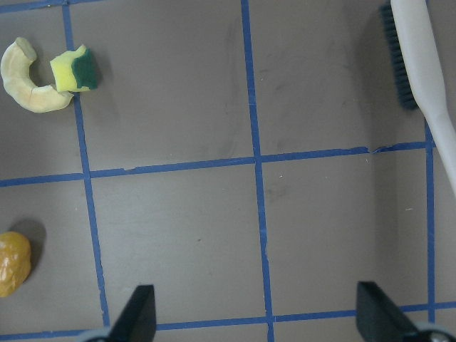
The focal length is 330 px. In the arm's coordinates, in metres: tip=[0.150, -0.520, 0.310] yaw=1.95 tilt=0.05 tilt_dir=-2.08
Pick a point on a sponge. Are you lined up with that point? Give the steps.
Sponge: pixel (73, 70)
Going straight down, the gripper lands at: (246, 200)
Offset right in the picture ≈ -0.209 m
Offset up in the picture ≈ 0.173 m
Picture right, in the arm's axes = (cos(yaw), sin(yaw)) = (cos(1.95), sin(1.95)) = (-0.370, 0.929)
Picture up, in the arm's axes = (-sin(yaw), cos(yaw)) = (-0.929, -0.370)
Move = offset right × picture right + offset up × picture up = -0.209 × (-0.370, 0.929) + 0.173 × (-0.929, -0.370) = (-0.083, -0.258) m
Goal = tip + move = (0.150, -0.520) + (-0.083, -0.258) = (0.067, -0.778) m
Length of the move = √((-0.083)² + (-0.258)²) = 0.271 m
Lined up (within 0.02 m)? 0.271 ≥ 0.02, so no
